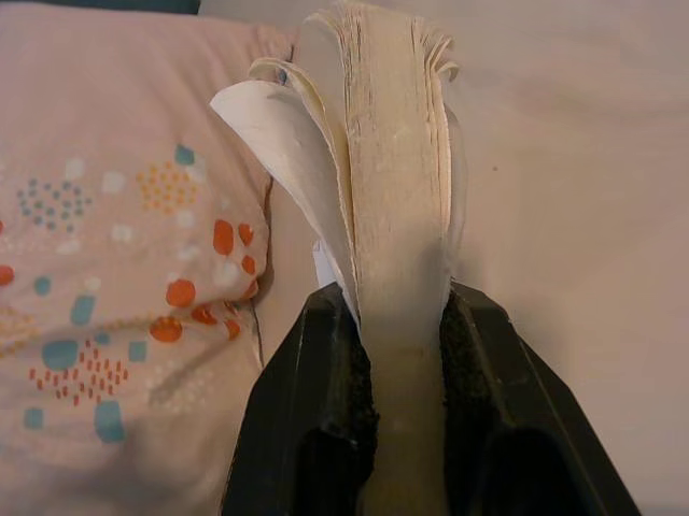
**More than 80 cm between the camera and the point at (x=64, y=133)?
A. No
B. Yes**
A

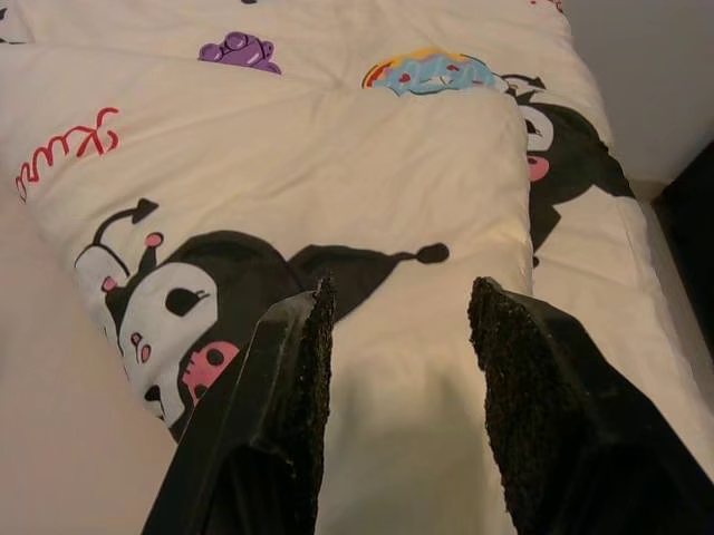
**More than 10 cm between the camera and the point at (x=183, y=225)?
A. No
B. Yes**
B

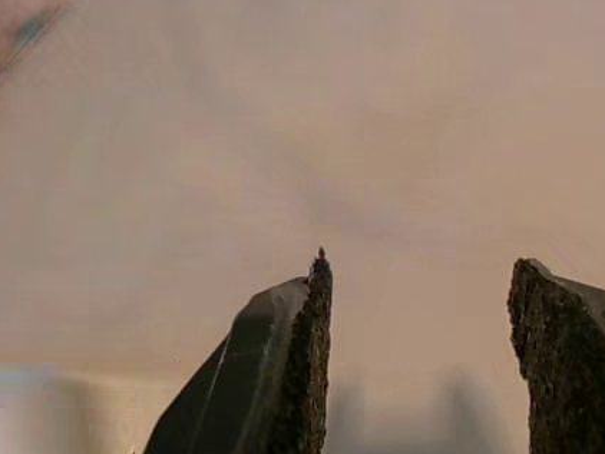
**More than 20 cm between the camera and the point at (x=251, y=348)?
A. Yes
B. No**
B

